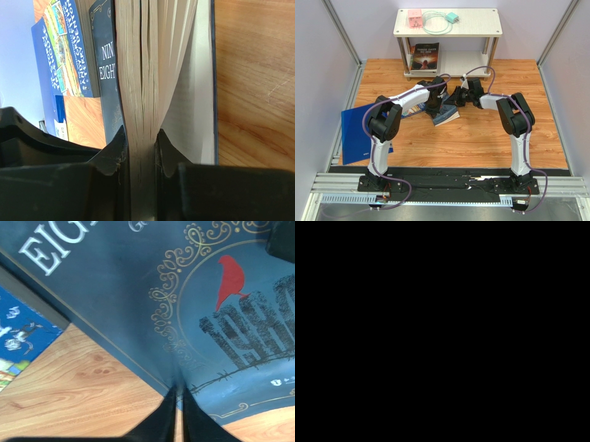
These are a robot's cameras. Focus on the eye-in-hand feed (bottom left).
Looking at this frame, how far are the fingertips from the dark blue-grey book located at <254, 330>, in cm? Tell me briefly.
Straight-line range from the fingertips to the dark blue-grey book located at <254, 330>: 6 cm.

